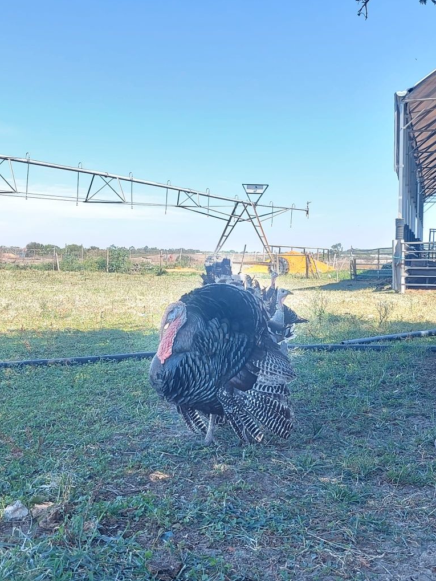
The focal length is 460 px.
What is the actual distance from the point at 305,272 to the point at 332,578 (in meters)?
25.8

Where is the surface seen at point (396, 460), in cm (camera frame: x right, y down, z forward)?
(139, 132, 357)

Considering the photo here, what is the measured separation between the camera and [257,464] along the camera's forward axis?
3548mm

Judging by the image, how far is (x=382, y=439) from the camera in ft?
13.3

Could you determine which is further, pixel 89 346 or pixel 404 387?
pixel 89 346

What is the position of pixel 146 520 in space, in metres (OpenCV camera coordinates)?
(-0.44, 1.41, 2.83)

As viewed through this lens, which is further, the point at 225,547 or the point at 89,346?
the point at 89,346

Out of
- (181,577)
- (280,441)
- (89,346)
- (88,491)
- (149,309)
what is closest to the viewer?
(181,577)

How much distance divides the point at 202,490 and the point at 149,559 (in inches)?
30.6

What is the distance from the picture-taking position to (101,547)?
2528 mm

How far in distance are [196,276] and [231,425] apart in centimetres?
2136

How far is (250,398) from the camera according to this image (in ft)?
12.0

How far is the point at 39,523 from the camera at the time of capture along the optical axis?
109 inches

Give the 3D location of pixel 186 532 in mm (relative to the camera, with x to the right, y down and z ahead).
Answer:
(-185, 1424, 2714)

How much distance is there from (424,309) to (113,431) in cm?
928

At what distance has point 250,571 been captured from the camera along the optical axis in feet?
7.86

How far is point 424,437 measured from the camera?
157 inches

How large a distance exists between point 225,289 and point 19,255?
33975 mm

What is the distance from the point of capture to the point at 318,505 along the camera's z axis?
3.01 metres

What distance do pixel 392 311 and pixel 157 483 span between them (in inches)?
357

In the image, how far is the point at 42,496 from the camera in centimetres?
302

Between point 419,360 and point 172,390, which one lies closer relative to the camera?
point 172,390

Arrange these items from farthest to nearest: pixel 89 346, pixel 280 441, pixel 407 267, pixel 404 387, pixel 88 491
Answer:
pixel 407 267 > pixel 89 346 > pixel 404 387 > pixel 280 441 > pixel 88 491
